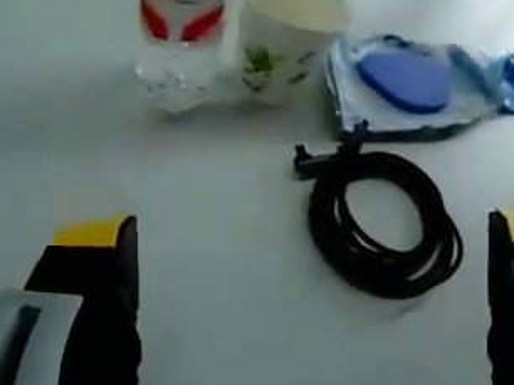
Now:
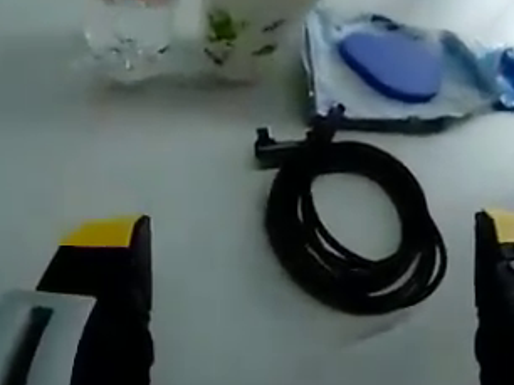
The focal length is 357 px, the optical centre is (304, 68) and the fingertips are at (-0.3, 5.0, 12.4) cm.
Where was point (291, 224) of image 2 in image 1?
[330, 225]
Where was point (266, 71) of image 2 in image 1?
[297, 94]
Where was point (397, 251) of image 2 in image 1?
[421, 242]
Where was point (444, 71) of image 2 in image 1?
[452, 82]
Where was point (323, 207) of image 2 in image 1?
[356, 209]
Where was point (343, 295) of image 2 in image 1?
[376, 282]
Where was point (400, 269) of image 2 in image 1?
[425, 257]
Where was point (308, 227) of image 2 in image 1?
[345, 227]
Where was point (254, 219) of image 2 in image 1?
[297, 223]
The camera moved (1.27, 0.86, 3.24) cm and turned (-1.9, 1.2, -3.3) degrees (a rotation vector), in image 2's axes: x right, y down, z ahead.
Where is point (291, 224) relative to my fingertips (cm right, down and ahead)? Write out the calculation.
Match in image 1: (330, 225)
Lens distortion: too large to triangulate
Depth ≈ 16.6 cm
Right of the camera ≈ -0.7 cm
Down from the camera ≈ 7.7 cm
From the fingertips = (right, down, depth) - fingertips = (-0.7, 7.7, 16.6) - (-0.3, 5.0, 12.4) = (-0.4, 2.7, 4.2) cm
Between the fingers? no
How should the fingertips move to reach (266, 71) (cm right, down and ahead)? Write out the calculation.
Match in image 1: (297, 94)
Lens distortion: small
Without the rotation = (297, 94) rotated by (1.9, -1.2, 3.3) degrees = (288, 81)
Disparity in x = 288 - 266 = 22 px
Pixels from centre = 288 - 304 = -16 px
Depth = (focal length × move right - pixels from centre × move ahead) / disparity = (357 × 1.27 - (-16) × 3.24) / 22 = (453.39 - (-51.84)) / 22 = 505.23 / 22 = 23.0 cm
Right of the camera = (x - centre x) × depth / focal length = (266 - 304) × 23.0 / 357 = -2.4 cm
Down from the camera = (y - centre y) × depth / focal length = (71 - 68) × 23.0 / 357 = 0.2 cm
From the fingertips = (right, down, depth) - fingertips = (-2.4, 0.2, 23.0) - (-0.3, 5.0, 12.4) = (-2.1, -4.8, 10.6) cm
Between the fingers? no
